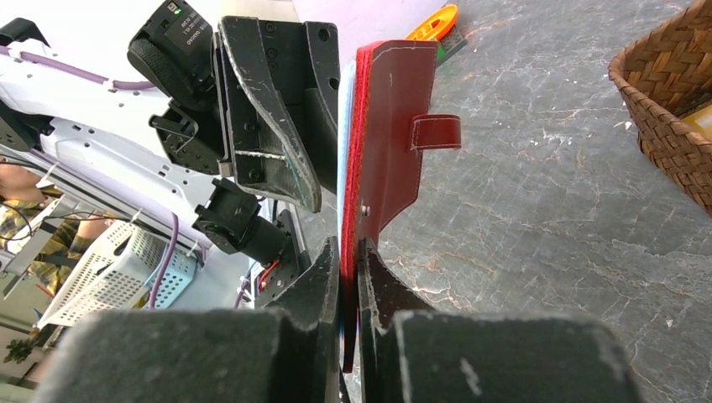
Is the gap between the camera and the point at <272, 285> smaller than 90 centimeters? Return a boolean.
True

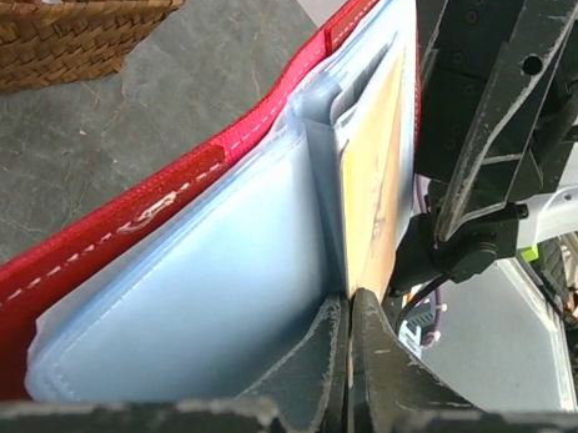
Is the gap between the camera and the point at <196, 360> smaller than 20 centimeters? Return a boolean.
True

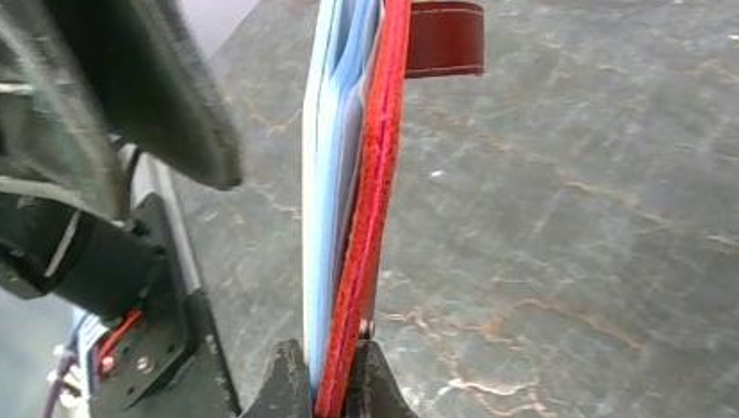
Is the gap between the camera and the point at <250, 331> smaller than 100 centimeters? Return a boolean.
True

